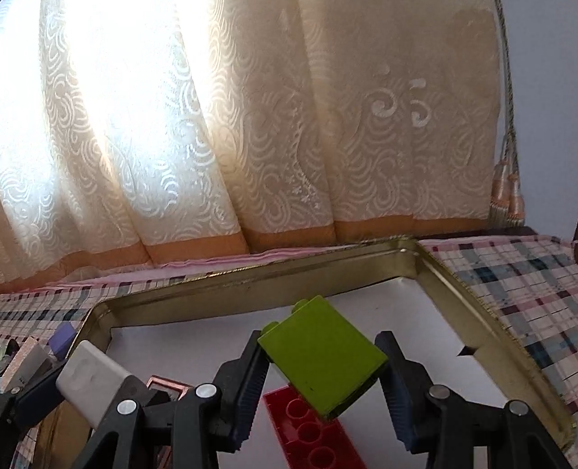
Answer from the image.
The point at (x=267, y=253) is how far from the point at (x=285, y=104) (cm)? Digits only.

16.7

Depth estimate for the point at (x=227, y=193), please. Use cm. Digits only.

30.5

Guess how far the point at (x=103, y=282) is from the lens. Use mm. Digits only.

329

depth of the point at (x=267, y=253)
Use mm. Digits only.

324

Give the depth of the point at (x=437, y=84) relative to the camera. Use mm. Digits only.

223

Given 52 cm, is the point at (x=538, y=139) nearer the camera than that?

yes

